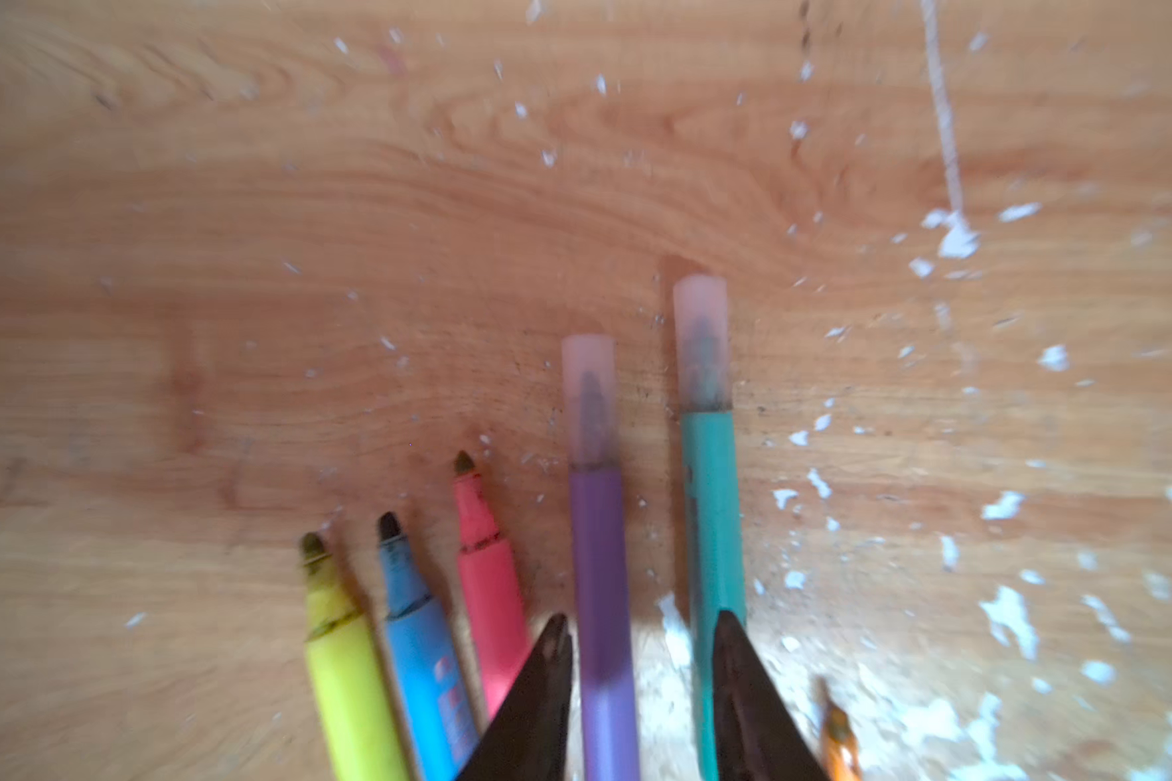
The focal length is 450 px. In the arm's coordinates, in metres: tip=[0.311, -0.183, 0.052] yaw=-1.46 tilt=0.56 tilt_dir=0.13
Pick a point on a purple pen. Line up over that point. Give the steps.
Purple pen: at (610, 731)
Where the gripper would land: (628, 590)
Offset right in the image: about -0.005 m
Offset up in the image: about -0.034 m
Image right, in the arm's axes = (cos(yaw), sin(yaw)) = (cos(-1.46), sin(-1.46)) = (0.111, -0.994)
Image up, in the arm's axes = (-sin(yaw), cos(yaw)) = (0.994, 0.111)
Move = offset right * image right + offset up * image up = -0.005 * (0.111, -0.994) + (-0.034) * (0.994, 0.111) = (-0.034, 0.001) m
New position = tip + move = (0.311, -0.183) + (-0.034, 0.001) = (0.277, -0.182) m
Length of the move = sqrt((-0.034)^2 + 0.001^2) = 0.034 m
Lined up already (within 0.02 m)? 0.034 >= 0.02, so no
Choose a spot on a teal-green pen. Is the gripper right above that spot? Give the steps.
Teal-green pen: at (711, 501)
Where the gripper would land: (628, 590)
Offset right in the image: about 0.023 m
Offset up in the image: about 0.024 m
Image right, in the arm's axes = (cos(yaw), sin(yaw)) = (cos(-1.46), sin(-1.46)) = (0.111, -0.994)
Image up, in the arm's axes = (-sin(yaw), cos(yaw)) = (0.994, 0.111)
Move = offset right * image right + offset up * image up = 0.023 * (0.111, -0.994) + 0.024 * (0.994, 0.111) = (0.026, -0.020) m
New position = tip + move = (0.311, -0.183) + (0.026, -0.020) = (0.337, -0.203) m
Length of the move = sqrt(0.026^2 + (-0.020)^2) = 0.033 m
Lined up (within 0.02 m)? 0.033 >= 0.02, so no
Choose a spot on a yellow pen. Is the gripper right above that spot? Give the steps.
Yellow pen: at (353, 706)
Where the gripper would land: (628, 590)
Offset right in the image: about -0.075 m
Offset up in the image: about -0.028 m
Image right, in the arm's axes = (cos(yaw), sin(yaw)) = (cos(-1.46), sin(-1.46)) = (0.111, -0.994)
Image up, in the arm's axes = (-sin(yaw), cos(yaw)) = (0.994, 0.111)
Move = offset right * image right + offset up * image up = -0.075 * (0.111, -0.994) + (-0.028) * (0.994, 0.111) = (-0.036, 0.071) m
New position = tip + move = (0.311, -0.183) + (-0.036, 0.071) = (0.275, -0.112) m
Length of the move = sqrt((-0.036)^2 + 0.071^2) = 0.080 m
Lined up (within 0.02 m)? 0.080 >= 0.02, so no
